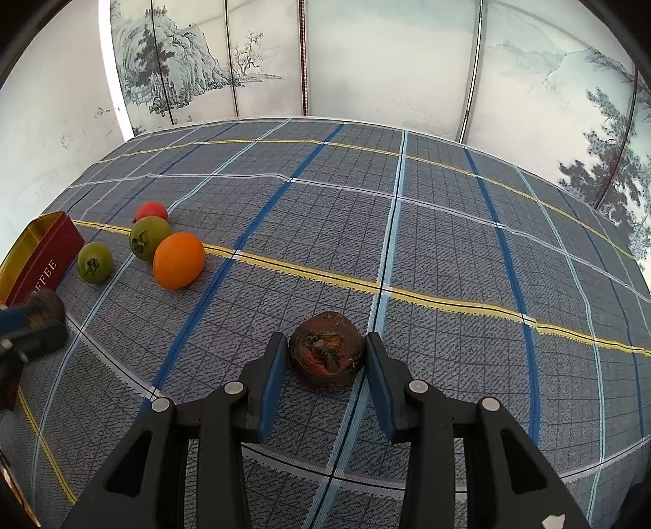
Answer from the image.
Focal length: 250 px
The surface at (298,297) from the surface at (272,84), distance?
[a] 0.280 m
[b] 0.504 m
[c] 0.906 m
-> [c]
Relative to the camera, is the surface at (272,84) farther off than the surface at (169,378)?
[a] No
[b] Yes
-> [b]
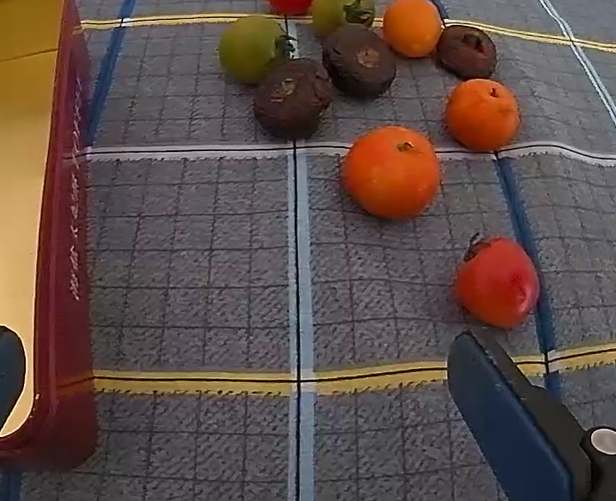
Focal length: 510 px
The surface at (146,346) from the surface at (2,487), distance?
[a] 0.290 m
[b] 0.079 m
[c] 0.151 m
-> [b]
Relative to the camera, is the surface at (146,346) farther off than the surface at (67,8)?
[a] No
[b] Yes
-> [a]
